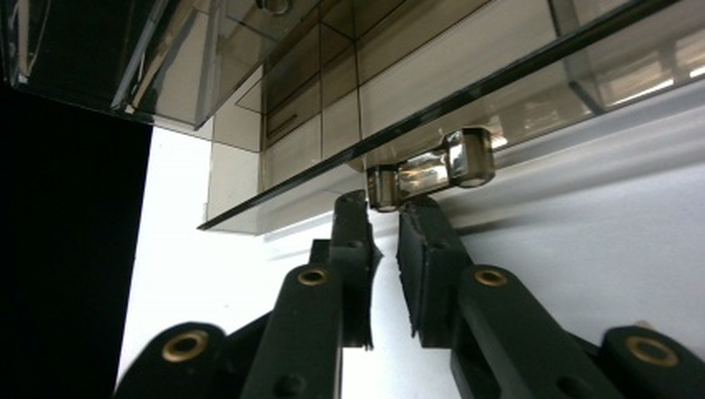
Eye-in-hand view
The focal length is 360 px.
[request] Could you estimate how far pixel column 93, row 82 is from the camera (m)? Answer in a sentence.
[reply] The camera sees pixel column 93, row 82 at a depth of 0.131 metres.
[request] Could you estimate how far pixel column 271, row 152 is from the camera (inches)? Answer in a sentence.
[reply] The camera is separated from pixel column 271, row 152 by 7.2 inches.
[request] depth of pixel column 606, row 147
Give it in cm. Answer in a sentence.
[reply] Pixel column 606, row 147 lies at roughly 7.5 centimetres from the camera.
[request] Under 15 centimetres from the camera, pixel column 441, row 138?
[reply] yes
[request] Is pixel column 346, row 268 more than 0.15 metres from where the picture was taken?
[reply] no
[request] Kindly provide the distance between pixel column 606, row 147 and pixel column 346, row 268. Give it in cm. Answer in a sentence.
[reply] The vector from pixel column 606, row 147 to pixel column 346, row 268 has a length of 6.0 centimetres.
